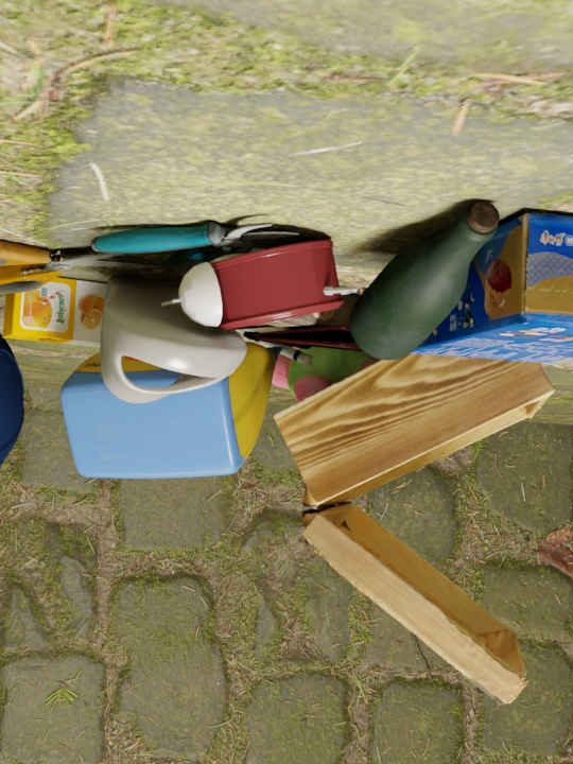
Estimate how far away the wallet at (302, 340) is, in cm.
90.6
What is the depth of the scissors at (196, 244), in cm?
68.5
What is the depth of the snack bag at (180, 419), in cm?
92.0
